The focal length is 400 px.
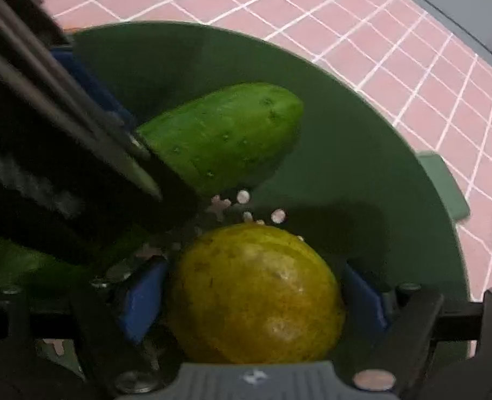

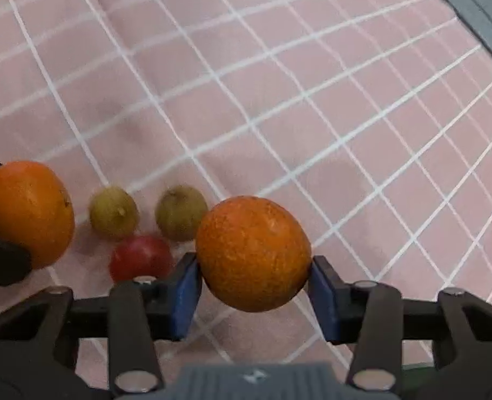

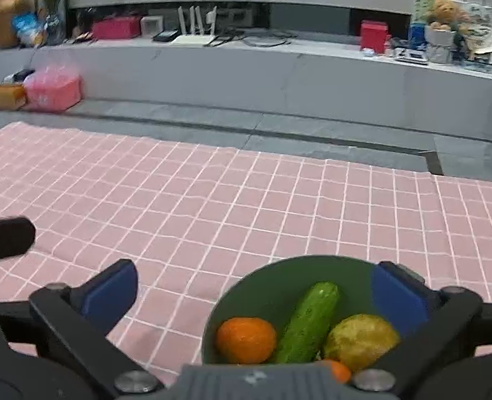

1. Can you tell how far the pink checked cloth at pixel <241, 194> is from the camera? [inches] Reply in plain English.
Around 23.8 in.
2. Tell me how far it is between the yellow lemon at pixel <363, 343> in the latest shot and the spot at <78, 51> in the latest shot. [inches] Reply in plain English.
They're about 84.7 in apart.
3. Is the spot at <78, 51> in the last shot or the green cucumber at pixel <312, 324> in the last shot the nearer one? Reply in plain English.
the green cucumber at pixel <312, 324> in the last shot
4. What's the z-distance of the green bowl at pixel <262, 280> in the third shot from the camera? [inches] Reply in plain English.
It's about 14.2 in away.
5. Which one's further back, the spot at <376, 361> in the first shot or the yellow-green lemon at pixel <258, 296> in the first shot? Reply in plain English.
Farther: the yellow-green lemon at pixel <258, 296> in the first shot
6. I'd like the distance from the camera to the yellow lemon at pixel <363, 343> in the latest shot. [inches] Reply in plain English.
Approximately 12.3 in.
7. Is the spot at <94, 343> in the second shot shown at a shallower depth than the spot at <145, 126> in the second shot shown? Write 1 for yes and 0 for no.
1
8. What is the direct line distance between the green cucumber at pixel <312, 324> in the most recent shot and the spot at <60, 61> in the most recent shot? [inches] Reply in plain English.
Best guess: 87.5 in.
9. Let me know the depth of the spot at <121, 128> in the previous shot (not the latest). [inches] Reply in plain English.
Depth: 8.3 in.
